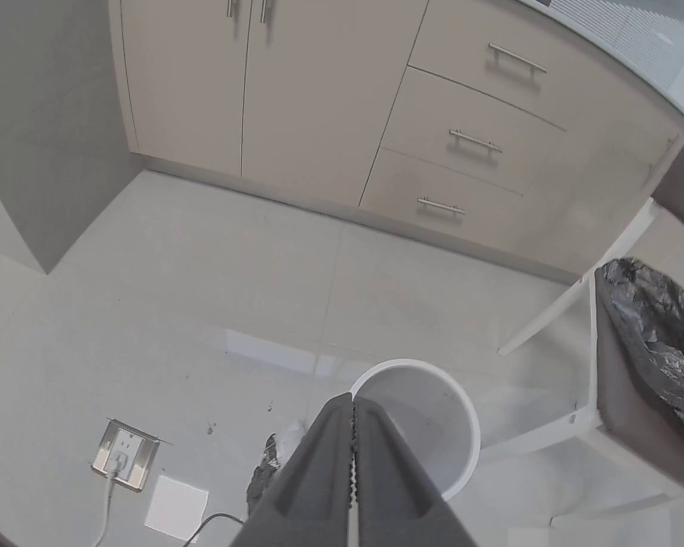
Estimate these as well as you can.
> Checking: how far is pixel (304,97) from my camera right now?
About 68 centimeters.
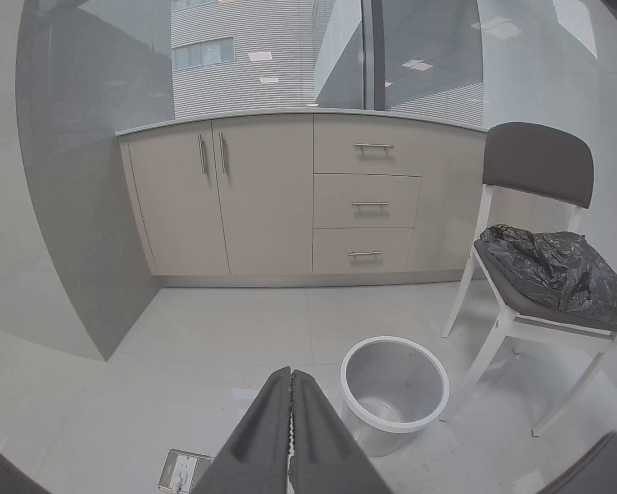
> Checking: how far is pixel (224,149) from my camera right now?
About 80 centimeters.
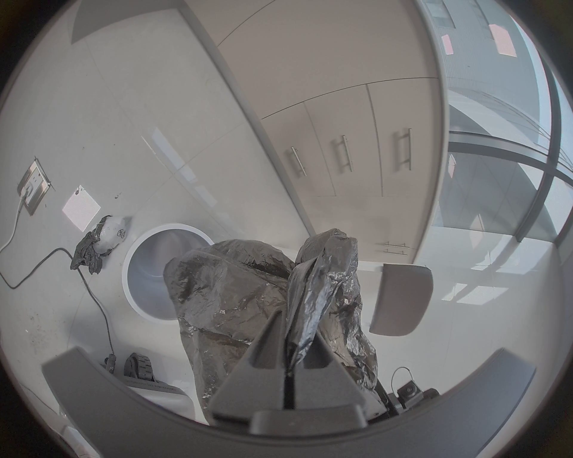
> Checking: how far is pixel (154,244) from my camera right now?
About 41 centimeters.
